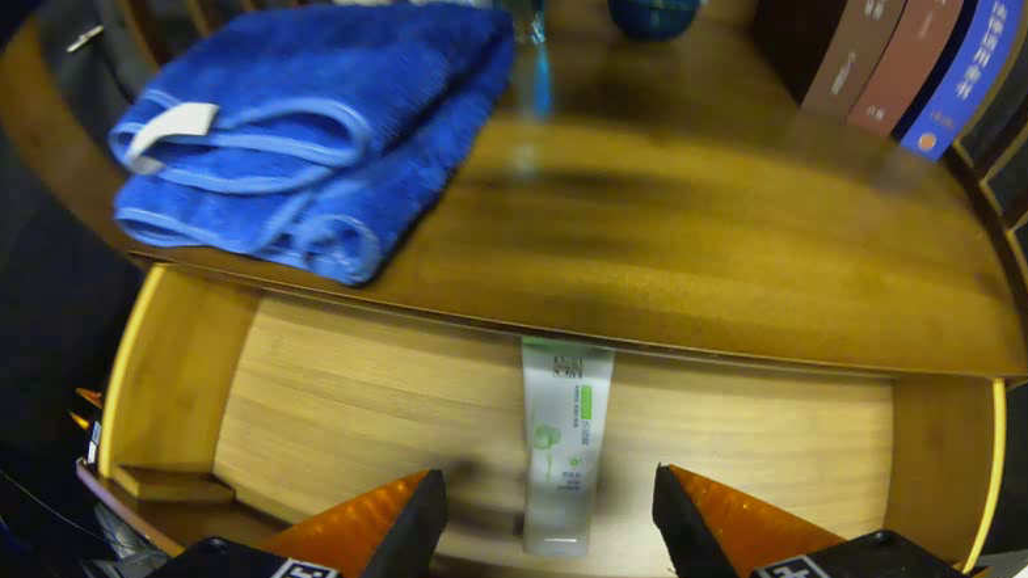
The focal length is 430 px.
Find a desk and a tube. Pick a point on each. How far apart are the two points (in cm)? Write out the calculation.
Desk: at (702, 257), depth ≈ 15.8 cm
Tube: at (563, 442), depth ≈ 19.7 cm
Gap in the image plane ≈ 11.1 cm
Depth gap = 19.7 − 15.8 = 3.9 cm
Total distance = √(gap in the image plane² + depth gap²) = √(11.1² + 3.9²) = 11.8 cm
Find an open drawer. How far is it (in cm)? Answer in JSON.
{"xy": [335, 403], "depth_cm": 21.8}
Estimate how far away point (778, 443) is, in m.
0.204
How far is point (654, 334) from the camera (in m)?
0.142
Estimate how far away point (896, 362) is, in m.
0.131
